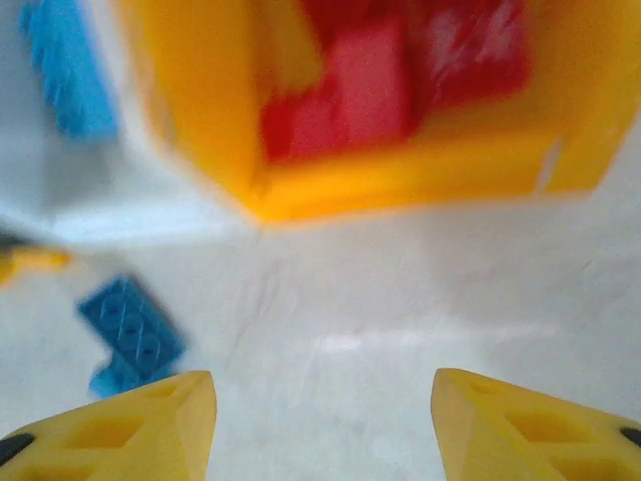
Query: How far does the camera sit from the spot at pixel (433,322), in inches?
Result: 7.4
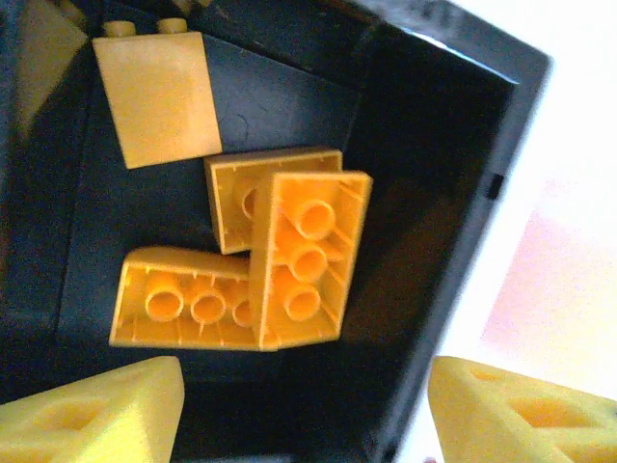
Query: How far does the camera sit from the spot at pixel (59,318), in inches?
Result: 5.7
